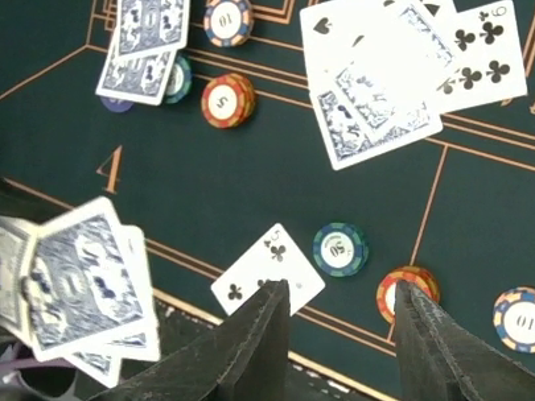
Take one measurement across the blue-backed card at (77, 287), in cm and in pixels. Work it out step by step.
Actual span ≈ 6.6 cm
Opposite edges: (50, 221), (104, 350)
Span in the image = √((104 - 50)² + (350 - 221)²) = 140 px
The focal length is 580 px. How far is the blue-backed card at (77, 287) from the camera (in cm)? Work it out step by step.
Depth = focal length × actual span / span in the image = 580 × 6.6 / 140 = 27.3 cm
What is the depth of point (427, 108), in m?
0.399
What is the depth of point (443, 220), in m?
0.401
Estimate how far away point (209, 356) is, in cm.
9.3
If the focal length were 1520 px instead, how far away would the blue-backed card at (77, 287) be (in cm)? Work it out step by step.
Depth = focal length × actual span / span in the image = 1520 × 6.6 / 140 = 71.7 cm
